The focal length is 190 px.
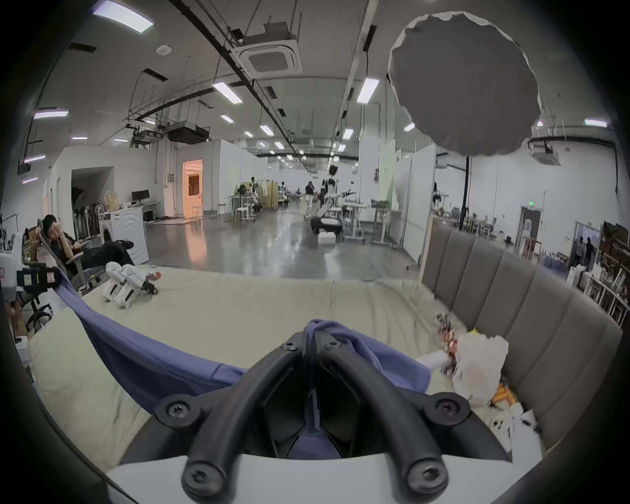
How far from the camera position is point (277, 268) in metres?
2.349

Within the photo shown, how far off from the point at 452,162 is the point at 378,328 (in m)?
9.445

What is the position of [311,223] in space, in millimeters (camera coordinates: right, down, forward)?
(-77, -644, 4115)

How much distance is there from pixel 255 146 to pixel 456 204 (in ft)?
30.082

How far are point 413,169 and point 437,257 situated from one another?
101.45 inches

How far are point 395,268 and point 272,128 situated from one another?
7.311 metres

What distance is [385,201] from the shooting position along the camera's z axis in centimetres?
346.0

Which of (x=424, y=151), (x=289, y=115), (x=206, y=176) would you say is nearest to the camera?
(x=424, y=151)

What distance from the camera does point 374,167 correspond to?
17.010ft

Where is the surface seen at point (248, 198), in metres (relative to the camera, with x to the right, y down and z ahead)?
(-2.261, -1.834, 5.893)

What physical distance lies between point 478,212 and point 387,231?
17.939 feet

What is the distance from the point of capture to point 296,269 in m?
2.349

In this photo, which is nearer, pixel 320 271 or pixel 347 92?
pixel 320 271

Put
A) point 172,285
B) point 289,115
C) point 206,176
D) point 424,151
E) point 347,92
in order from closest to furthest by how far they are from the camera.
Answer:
point 172,285
point 424,151
point 347,92
point 206,176
point 289,115

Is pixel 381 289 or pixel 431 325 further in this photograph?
pixel 381 289

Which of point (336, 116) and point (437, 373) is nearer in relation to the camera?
point (437, 373)

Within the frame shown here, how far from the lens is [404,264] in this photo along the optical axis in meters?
2.621

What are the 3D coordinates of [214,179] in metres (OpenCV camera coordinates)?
(-3.730, -2.715, 5.940)

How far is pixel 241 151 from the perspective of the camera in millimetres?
6732

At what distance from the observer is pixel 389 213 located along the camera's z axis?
3.814 metres

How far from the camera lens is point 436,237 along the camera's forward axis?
0.848 meters

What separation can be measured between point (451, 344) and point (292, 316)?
613 millimetres

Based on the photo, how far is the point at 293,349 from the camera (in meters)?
0.080
